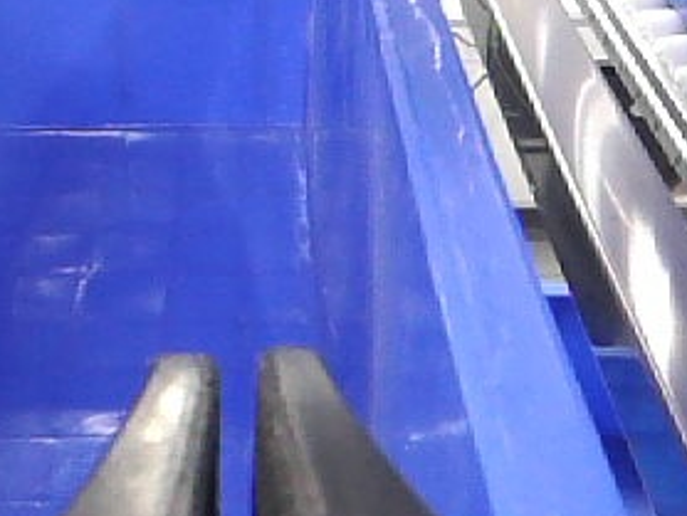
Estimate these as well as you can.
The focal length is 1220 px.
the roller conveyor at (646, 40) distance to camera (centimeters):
71.4
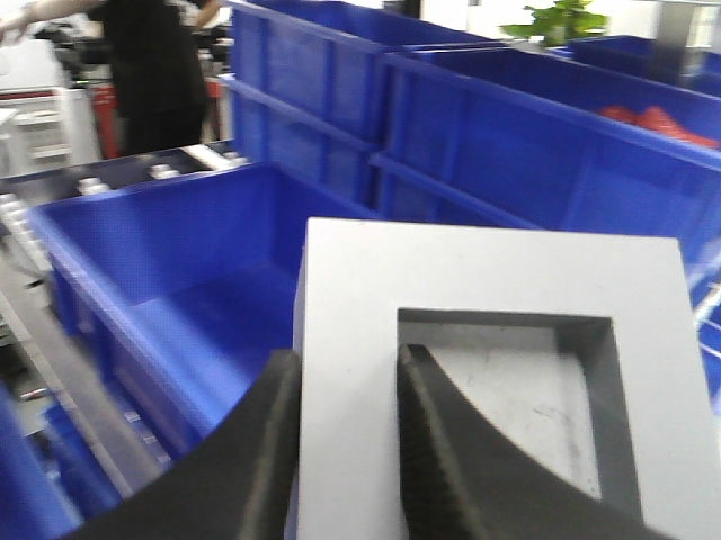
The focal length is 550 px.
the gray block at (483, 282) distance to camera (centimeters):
13.0
